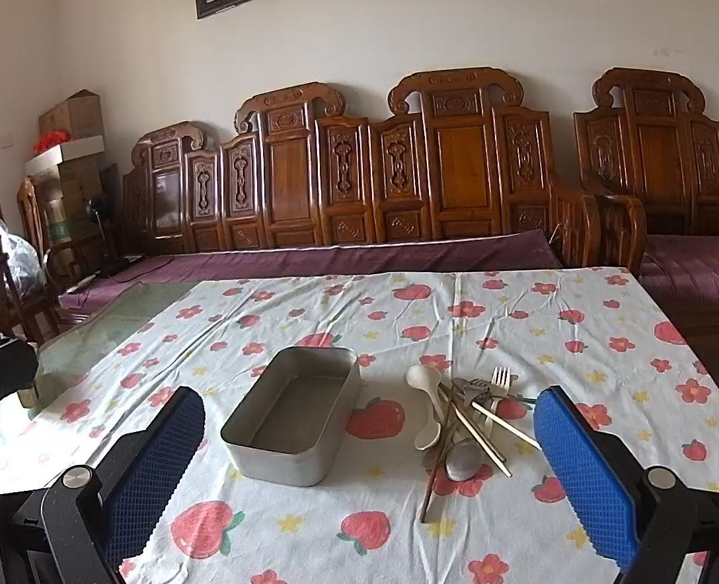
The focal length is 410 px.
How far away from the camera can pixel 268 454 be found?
393mm

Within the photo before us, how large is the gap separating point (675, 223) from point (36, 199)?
9.420 ft

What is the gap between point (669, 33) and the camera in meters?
1.022

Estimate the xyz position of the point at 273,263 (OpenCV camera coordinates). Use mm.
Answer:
(-323, -104, 1503)

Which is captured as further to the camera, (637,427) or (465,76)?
(465,76)

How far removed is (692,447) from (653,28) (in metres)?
1.621

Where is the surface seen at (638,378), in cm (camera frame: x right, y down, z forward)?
(38.7, 12.4, 46.3)

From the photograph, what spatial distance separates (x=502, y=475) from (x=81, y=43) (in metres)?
2.873

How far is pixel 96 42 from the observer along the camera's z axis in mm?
1698

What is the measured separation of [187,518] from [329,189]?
1.402 metres

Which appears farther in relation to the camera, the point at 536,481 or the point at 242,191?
the point at 242,191

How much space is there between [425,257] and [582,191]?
554mm

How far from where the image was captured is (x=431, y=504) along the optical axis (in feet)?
1.201

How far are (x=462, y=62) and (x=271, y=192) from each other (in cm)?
95.5

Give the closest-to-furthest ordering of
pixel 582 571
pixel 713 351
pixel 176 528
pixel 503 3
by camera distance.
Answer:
pixel 582 571 → pixel 176 528 → pixel 713 351 → pixel 503 3

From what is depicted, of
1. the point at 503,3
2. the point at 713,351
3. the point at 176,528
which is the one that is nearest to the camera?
the point at 176,528

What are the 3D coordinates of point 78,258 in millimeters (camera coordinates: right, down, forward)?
(-1393, -153, 1663)

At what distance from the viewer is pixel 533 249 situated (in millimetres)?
1250

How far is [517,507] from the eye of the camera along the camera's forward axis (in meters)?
0.339

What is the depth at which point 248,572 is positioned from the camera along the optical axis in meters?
0.308

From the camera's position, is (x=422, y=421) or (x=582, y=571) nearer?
(x=582, y=571)

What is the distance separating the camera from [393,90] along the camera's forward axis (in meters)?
1.442

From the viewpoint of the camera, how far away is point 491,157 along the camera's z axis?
4.575ft
